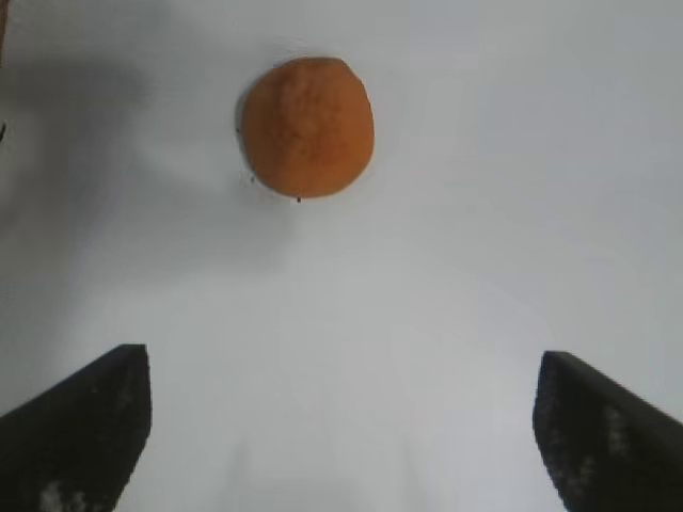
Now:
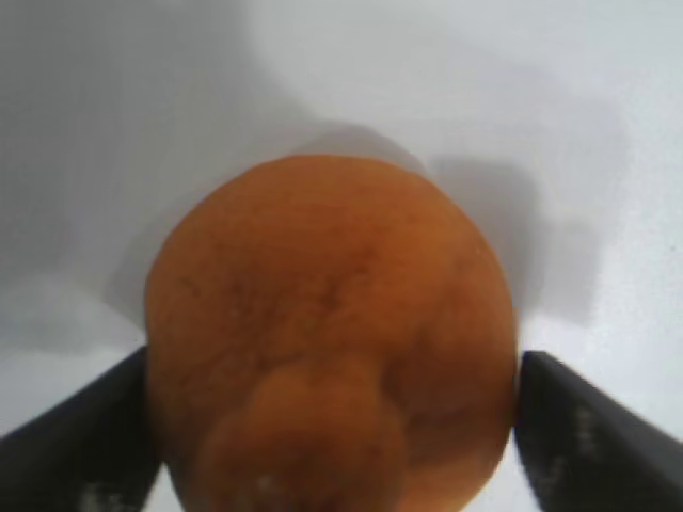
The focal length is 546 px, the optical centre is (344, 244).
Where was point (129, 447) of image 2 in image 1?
on the gripper
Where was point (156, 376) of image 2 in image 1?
on the gripper
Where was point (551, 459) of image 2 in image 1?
on the gripper
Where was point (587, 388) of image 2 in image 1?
on the gripper
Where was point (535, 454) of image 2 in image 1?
on the gripper
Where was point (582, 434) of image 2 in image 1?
on the gripper
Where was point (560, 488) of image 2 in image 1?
on the gripper
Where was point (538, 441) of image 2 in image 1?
on the gripper
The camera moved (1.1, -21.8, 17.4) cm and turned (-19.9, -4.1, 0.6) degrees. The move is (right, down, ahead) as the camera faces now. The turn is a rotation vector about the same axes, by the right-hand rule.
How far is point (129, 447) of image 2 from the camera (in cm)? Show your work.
Same point in image 1: it moves with the camera, so can't triangulate
Depth: about 9.9 cm
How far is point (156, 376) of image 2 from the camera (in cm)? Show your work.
Same point in image 1: it moves with the camera, so can't triangulate
Depth: about 10.1 cm
